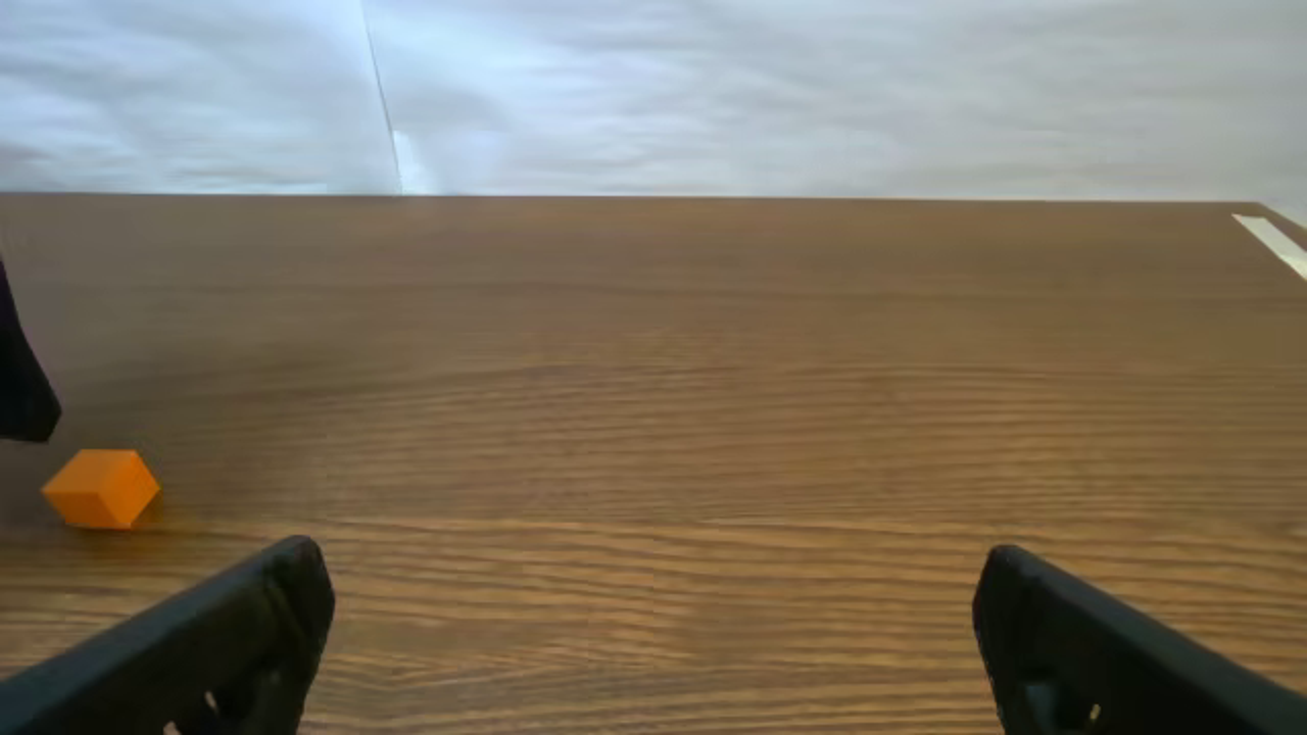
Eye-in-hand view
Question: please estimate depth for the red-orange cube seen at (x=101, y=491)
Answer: ~0.296 m

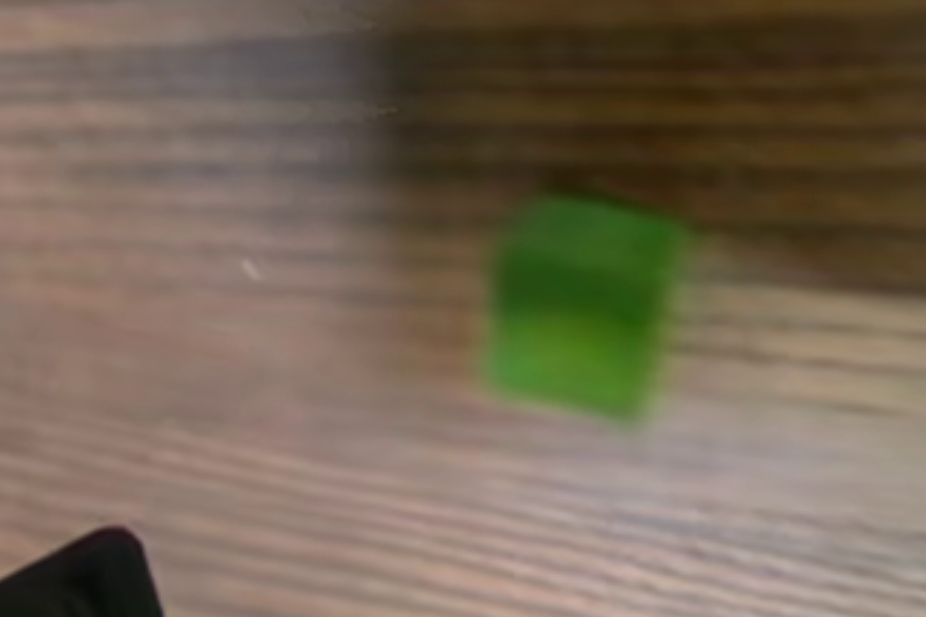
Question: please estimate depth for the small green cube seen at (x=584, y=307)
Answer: ~0.140 m

